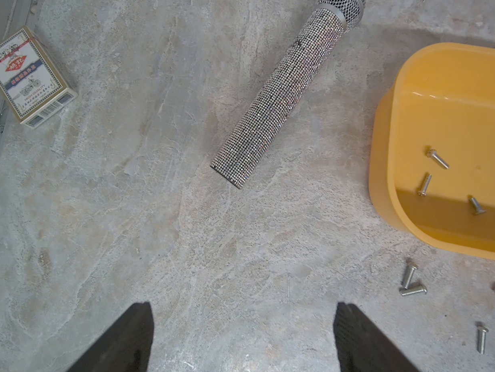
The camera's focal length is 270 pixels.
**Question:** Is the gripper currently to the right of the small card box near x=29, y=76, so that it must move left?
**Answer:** Yes

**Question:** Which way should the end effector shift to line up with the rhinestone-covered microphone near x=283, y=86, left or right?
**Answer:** Right

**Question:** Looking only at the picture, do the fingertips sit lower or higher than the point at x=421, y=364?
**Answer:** Higher

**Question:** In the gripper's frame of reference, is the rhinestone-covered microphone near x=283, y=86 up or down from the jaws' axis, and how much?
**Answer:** Up: 3.0 cm

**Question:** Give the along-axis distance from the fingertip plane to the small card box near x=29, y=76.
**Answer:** 22.5 cm

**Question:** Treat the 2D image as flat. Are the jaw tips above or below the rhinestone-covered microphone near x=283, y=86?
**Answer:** Below

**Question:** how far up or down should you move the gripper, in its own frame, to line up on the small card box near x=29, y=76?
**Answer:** Up: 3.3 cm

